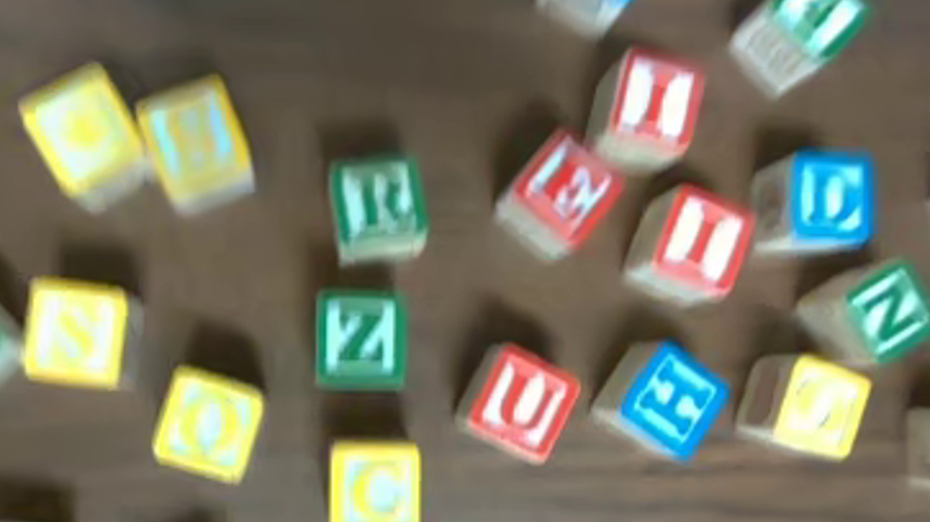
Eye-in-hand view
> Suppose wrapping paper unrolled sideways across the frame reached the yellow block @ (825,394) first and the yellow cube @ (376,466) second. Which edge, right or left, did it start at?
Right
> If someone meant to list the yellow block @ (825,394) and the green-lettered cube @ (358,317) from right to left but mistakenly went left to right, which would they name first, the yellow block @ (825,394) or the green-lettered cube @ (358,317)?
The green-lettered cube
